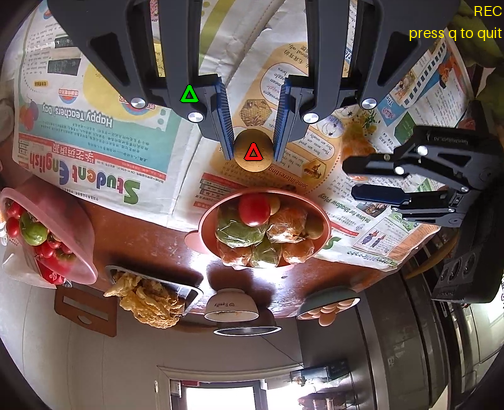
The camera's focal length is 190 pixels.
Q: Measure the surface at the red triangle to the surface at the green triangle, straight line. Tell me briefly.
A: Around 5.4 centimetres, point to point.
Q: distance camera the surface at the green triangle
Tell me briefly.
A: Maybe 6.4 centimetres.
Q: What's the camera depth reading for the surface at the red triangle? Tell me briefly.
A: Roughly 11.0 centimetres from the viewpoint.
